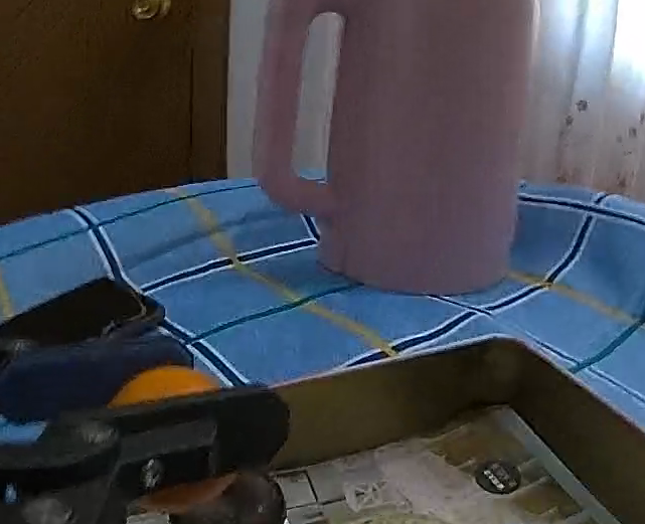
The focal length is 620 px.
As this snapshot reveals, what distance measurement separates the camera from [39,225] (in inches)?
16.42

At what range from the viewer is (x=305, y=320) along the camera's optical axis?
353 millimetres

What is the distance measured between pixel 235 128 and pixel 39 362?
0.961m

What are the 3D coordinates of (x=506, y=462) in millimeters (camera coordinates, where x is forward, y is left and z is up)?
(235, -75, -81)

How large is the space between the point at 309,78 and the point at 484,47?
24.92 inches

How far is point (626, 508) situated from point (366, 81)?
0.281 meters

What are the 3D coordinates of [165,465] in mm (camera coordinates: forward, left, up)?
(105, 29, -35)

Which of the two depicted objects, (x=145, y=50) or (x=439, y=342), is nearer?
(x=439, y=342)

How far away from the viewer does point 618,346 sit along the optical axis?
33.2 centimetres

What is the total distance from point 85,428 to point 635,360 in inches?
12.27

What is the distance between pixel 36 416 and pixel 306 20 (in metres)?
0.275

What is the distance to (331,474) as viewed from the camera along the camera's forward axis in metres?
0.232

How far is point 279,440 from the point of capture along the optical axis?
12.9 cm

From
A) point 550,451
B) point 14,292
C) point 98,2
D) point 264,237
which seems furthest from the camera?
point 98,2

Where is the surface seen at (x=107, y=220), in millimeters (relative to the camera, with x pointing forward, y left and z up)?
(431, 156, 34)

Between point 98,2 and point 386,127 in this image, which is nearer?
point 386,127

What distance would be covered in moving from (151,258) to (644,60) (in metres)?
0.972

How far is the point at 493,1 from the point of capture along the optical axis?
0.337m

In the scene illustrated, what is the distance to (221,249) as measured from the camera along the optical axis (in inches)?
16.98

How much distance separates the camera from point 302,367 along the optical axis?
0.303 m

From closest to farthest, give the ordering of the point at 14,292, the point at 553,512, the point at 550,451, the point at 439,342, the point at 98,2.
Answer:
the point at 553,512 < the point at 550,451 < the point at 439,342 < the point at 14,292 < the point at 98,2

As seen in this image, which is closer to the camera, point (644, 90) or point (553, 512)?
point (553, 512)

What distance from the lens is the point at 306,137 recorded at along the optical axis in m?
0.981
